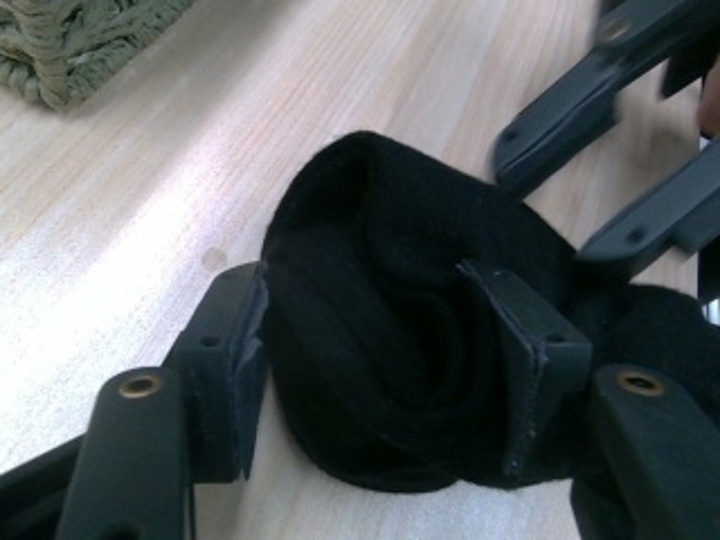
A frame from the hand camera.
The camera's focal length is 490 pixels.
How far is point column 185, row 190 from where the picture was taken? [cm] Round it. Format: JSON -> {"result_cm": 12}
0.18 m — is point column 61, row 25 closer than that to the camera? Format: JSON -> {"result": true}
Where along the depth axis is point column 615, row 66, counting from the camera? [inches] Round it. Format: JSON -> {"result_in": 5}
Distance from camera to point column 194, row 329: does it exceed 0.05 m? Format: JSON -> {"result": true}
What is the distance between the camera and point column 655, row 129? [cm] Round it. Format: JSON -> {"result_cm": 22}
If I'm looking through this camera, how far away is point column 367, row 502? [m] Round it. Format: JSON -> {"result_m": 0.11}
